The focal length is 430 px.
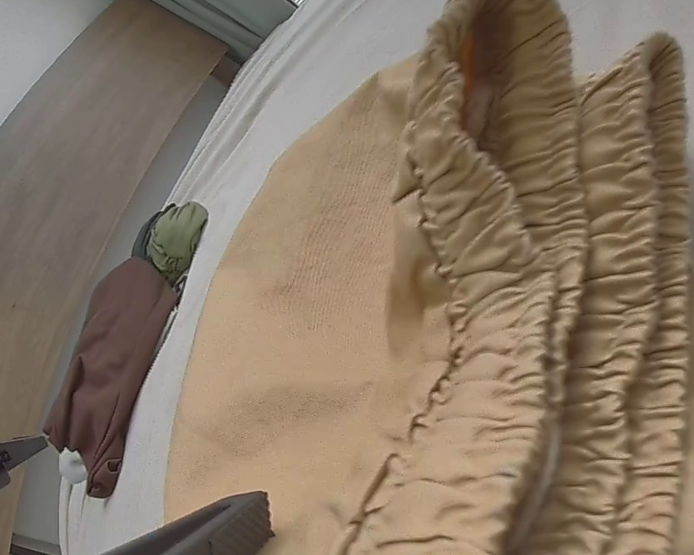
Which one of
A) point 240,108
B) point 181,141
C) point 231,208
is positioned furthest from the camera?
point 181,141

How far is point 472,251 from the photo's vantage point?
8.5cm

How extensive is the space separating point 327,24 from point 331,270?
55.0cm

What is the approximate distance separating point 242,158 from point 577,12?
482 mm

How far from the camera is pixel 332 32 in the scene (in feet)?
1.72

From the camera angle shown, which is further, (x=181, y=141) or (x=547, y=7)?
(x=181, y=141)

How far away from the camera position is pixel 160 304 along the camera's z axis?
54.1cm

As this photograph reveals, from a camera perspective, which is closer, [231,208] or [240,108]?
[231,208]

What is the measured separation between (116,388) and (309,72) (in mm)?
434

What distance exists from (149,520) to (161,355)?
0.20 meters

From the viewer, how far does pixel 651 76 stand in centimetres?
7.7

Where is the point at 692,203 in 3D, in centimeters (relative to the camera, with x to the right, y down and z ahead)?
(8.3, -1.9, 8.2)

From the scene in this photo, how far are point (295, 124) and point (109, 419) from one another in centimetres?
39.4

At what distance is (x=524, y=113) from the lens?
86 mm

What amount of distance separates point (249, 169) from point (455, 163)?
454 millimetres

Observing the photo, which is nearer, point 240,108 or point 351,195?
point 351,195

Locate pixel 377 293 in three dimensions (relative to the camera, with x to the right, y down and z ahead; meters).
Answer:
(0.010, 0.005, 0.149)

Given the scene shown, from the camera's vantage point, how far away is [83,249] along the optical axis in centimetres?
99.8

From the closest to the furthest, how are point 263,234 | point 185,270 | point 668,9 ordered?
point 668,9 → point 263,234 → point 185,270

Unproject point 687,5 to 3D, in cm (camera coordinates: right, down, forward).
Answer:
(11.1, -9.8, 10.2)

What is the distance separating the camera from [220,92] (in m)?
1.33

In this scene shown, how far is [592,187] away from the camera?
78mm

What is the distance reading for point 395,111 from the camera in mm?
167
